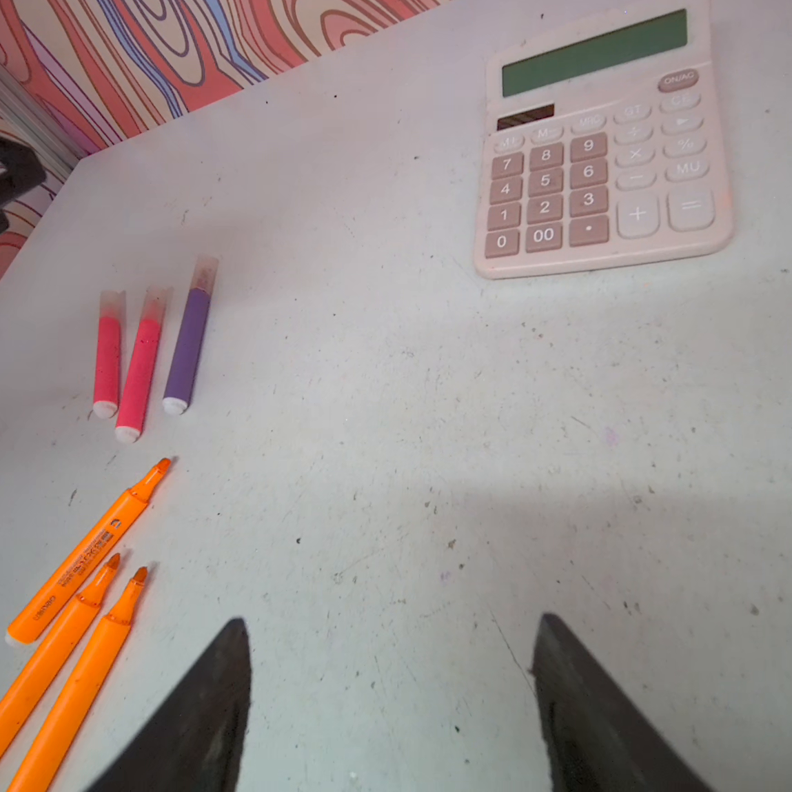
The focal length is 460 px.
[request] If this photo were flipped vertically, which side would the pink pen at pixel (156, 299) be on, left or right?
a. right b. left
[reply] b
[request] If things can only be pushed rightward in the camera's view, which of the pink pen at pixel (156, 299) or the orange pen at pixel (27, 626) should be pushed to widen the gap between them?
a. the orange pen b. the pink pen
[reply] b
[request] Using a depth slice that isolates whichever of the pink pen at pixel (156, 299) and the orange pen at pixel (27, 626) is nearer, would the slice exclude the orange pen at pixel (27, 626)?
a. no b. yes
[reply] a
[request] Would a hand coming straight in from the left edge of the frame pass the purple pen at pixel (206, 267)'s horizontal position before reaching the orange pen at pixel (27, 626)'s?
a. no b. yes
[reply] a
